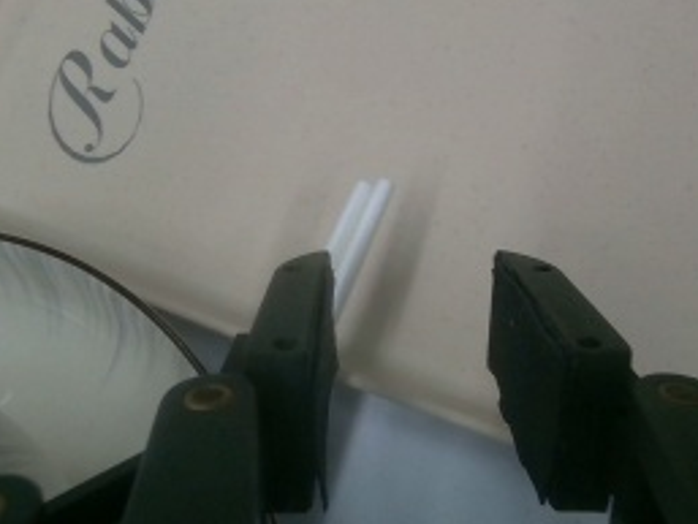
How far away from the viewer does the point at <441, 115> sit? ~15.9 cm
How far does the point at <460, 185> lie from the point of view of this shot? ~15.5 cm
Would the point at <278, 202> be more than 9.5 cm from the camera in this shot? yep
Can you estimate how far the point at <213, 348> is from the point at <460, 185>? ~7.7 cm
Could you estimate how far the point at <696, 281> is from the camera? ~14.4 cm
